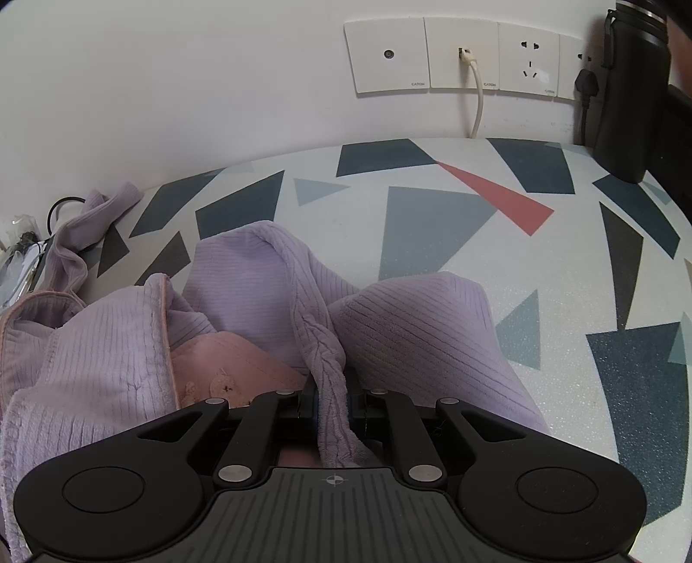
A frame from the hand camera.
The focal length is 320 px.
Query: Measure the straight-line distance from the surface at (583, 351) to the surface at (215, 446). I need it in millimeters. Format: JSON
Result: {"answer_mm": 221}
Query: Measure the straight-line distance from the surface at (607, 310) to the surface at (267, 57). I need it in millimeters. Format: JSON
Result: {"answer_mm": 415}
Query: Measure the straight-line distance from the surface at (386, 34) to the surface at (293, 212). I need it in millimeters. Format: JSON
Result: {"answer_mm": 228}
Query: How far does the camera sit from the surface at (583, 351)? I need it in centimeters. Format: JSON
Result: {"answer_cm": 16.6}
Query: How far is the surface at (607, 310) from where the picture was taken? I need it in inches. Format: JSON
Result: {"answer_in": 7.0}
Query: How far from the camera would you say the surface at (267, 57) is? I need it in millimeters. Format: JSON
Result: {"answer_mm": 290}
